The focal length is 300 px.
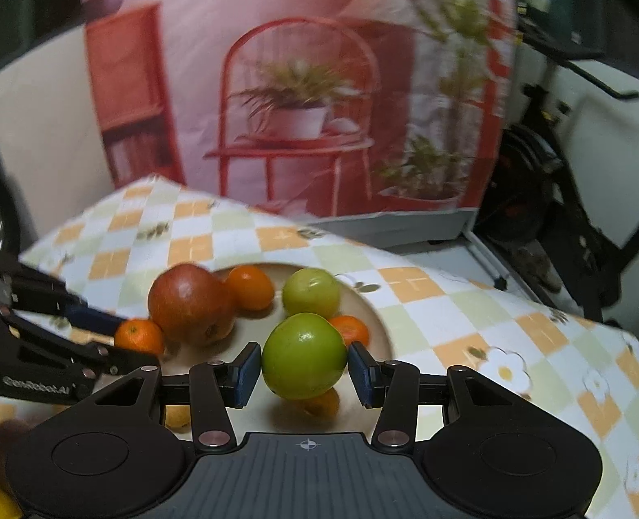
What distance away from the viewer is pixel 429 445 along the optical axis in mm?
49

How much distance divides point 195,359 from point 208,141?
64.4cm

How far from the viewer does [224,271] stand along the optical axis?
26.3 cm

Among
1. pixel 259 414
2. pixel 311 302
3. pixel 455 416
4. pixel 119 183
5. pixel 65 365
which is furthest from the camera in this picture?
pixel 119 183

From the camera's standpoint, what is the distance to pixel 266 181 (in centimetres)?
81.5

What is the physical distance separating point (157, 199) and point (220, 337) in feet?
1.105

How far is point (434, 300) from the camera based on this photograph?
0.282 m

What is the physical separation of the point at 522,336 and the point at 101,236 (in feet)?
1.759

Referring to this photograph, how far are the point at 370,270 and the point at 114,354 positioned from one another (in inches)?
9.81

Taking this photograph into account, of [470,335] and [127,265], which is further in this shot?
[127,265]

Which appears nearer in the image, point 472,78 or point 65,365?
point 65,365

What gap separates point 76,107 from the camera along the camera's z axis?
2.314 ft

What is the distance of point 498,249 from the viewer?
1.106 meters

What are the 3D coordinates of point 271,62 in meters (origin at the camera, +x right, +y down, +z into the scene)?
(-0.109, -0.479, 0.618)

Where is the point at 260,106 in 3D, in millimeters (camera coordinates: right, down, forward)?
(-142, -385, 684)

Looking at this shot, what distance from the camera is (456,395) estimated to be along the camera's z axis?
0.231 ft

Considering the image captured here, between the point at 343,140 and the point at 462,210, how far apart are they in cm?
56.9

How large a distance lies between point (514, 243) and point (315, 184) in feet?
2.645

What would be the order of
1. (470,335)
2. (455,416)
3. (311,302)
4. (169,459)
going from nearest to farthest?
(169,459), (455,416), (311,302), (470,335)

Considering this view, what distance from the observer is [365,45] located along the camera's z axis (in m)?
0.637

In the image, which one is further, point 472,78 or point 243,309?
point 472,78

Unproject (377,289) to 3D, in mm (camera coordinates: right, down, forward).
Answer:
(57, 29, 292)

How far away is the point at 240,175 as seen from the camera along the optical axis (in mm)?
786
